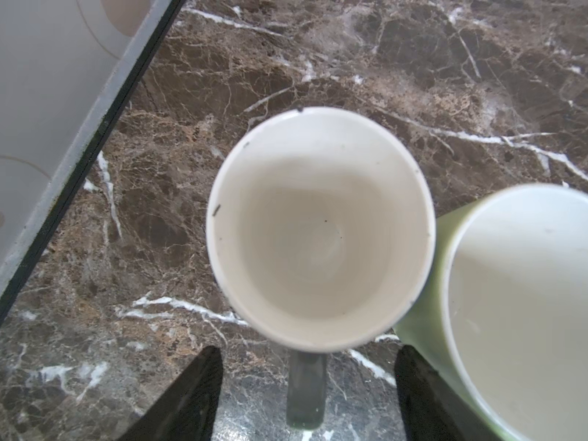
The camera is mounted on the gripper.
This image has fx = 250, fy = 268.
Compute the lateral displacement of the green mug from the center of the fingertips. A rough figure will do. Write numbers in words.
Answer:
One hundred seven millimetres right
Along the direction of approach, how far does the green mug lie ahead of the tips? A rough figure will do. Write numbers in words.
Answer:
Twenty-one millimetres
